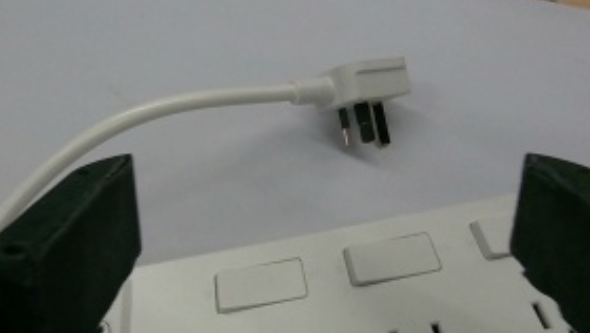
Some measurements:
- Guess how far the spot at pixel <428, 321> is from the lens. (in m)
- approx. 0.140 m
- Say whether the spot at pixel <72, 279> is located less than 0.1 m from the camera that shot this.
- yes
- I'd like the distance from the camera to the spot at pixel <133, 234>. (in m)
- approx. 0.095 m
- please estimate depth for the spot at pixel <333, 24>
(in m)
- approx. 0.268 m
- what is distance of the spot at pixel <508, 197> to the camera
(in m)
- approx. 0.163 m
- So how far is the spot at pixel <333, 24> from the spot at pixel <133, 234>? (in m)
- approx. 0.207 m
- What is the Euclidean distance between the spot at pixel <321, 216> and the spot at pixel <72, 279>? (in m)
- approx. 0.130 m
